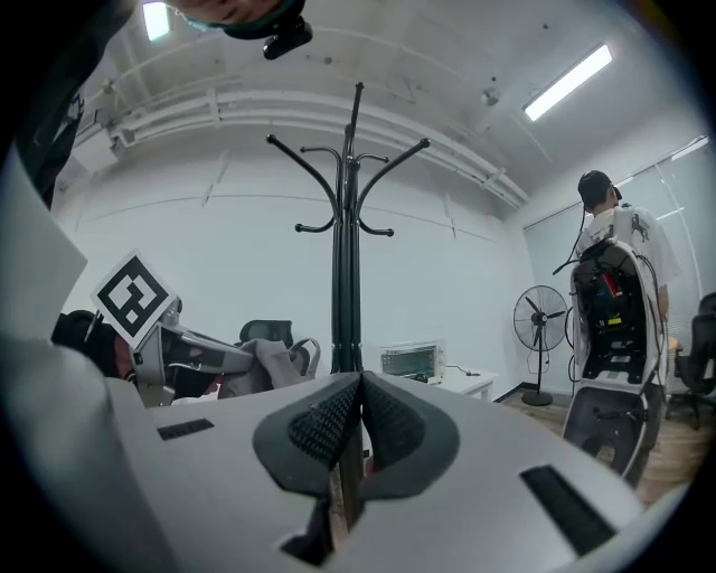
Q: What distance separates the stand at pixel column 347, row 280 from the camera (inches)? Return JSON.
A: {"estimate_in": 12.3}
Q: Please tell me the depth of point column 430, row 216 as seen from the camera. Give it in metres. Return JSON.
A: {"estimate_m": 1.842}
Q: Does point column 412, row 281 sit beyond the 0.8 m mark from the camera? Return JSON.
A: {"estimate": true}
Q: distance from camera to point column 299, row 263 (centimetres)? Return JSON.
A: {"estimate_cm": 126.8}
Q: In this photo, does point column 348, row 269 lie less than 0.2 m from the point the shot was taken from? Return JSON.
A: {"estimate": false}
